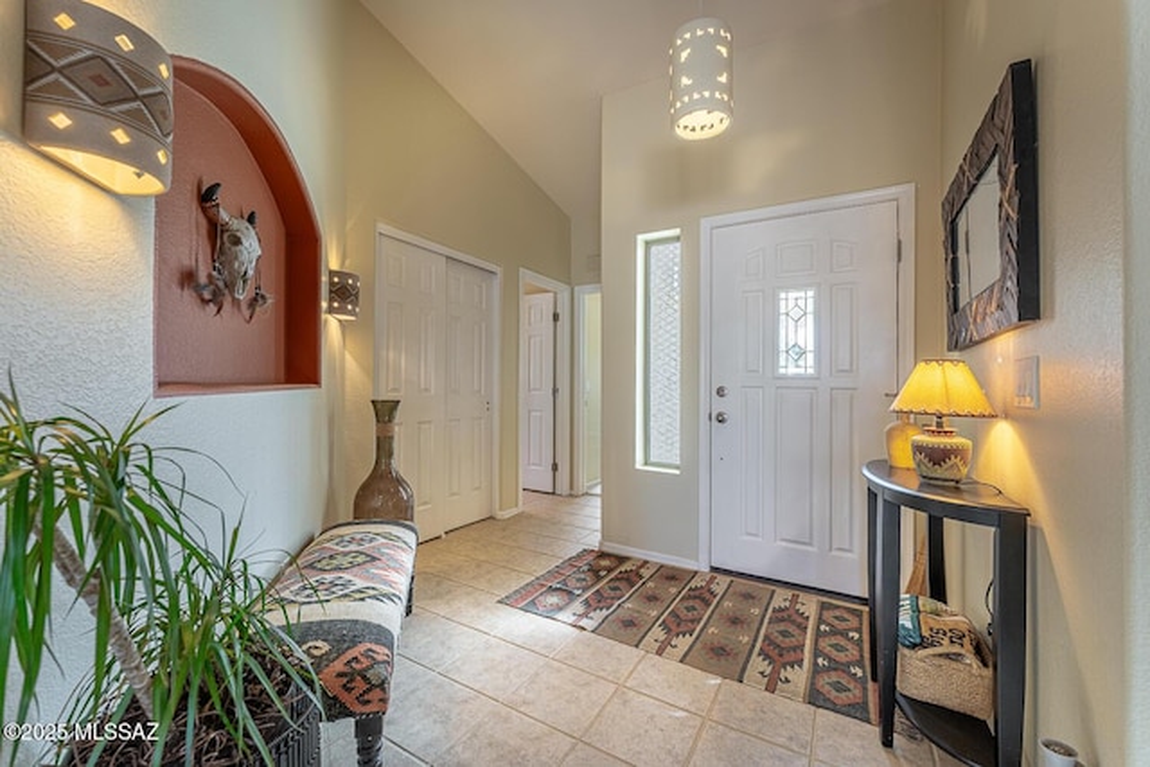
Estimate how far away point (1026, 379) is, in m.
1.179
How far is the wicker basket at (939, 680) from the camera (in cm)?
128.3
